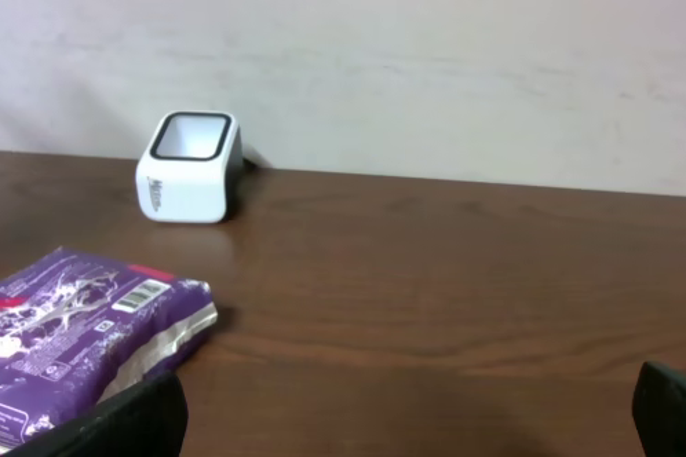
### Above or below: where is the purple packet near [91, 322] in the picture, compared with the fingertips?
Above

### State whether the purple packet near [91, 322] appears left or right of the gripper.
Left

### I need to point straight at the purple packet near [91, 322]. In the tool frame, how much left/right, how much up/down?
Left: 17.9 cm, down: 7.5 cm

